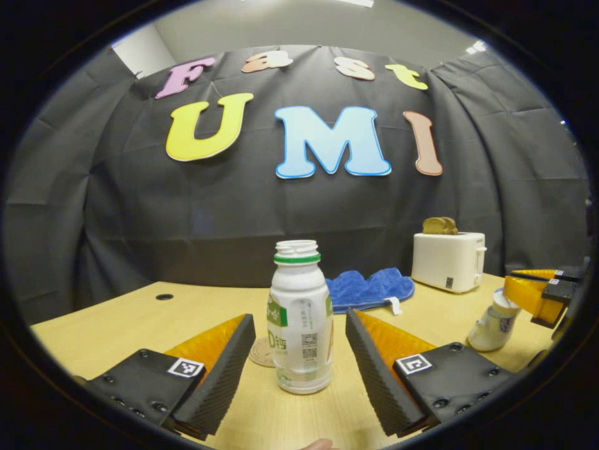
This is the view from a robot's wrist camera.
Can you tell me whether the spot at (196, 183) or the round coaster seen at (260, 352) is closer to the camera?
the round coaster seen at (260, 352)
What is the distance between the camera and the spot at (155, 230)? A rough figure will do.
0.58 m
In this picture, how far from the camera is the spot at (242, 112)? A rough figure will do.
0.59 m
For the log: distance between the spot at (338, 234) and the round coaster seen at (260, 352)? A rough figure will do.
0.44 m
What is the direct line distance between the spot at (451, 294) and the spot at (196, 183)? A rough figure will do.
0.85 m
